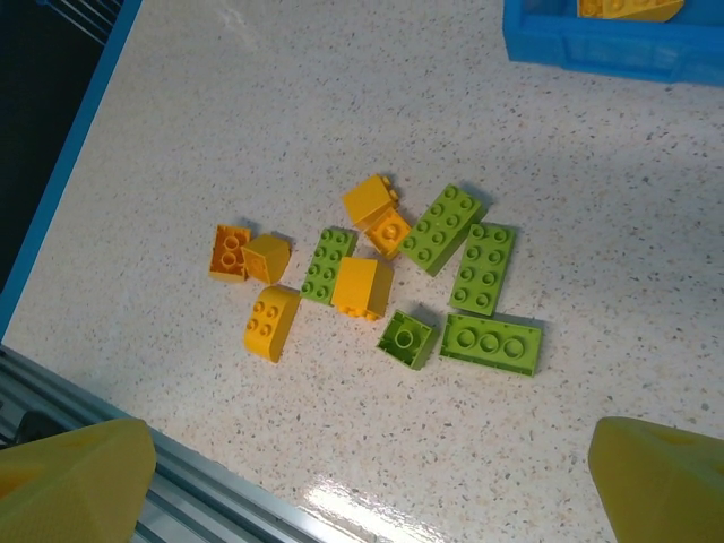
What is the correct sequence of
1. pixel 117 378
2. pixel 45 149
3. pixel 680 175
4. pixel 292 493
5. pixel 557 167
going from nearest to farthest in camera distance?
pixel 680 175 → pixel 557 167 → pixel 292 493 → pixel 117 378 → pixel 45 149

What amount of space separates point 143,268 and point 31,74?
0.403m

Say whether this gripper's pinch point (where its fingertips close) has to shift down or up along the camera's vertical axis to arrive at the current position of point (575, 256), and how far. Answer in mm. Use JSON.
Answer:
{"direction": "up", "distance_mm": 48}

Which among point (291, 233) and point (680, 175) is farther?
point (291, 233)

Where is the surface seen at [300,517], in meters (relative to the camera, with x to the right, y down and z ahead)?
(-0.048, 0.185, 0.337)

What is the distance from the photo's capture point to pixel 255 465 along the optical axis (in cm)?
36.6

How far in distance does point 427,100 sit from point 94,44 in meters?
0.632

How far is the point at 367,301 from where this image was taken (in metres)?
0.325

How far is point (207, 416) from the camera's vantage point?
1.321 ft

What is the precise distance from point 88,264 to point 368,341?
414 millimetres

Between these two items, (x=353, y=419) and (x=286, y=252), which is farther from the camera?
(x=286, y=252)

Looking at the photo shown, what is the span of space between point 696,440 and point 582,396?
0.216 meters

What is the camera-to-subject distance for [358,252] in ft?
1.235

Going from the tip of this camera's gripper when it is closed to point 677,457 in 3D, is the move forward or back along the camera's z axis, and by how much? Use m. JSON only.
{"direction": "back", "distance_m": 0.023}

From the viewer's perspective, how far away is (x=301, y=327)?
38.2 centimetres

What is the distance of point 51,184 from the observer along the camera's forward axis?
2.195ft

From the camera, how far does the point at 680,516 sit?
6.8cm

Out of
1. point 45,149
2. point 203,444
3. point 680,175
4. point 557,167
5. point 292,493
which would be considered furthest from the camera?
point 45,149

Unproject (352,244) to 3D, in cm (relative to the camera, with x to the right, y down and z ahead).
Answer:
(-1.0, -2.6, 37.4)

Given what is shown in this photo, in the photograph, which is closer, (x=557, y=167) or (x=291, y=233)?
(x=557, y=167)

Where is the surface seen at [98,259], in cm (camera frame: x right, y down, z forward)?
(-33.1, -2.1, 54.9)

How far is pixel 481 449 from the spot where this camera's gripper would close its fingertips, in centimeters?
22.7

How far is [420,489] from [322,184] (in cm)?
26.9

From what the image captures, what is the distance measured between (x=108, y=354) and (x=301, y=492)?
29.2 cm

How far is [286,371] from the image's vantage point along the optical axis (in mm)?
377

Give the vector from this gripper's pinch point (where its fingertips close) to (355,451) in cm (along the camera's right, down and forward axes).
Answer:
(-0.7, 9.7, 23.7)

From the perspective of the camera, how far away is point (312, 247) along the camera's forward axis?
1.313ft
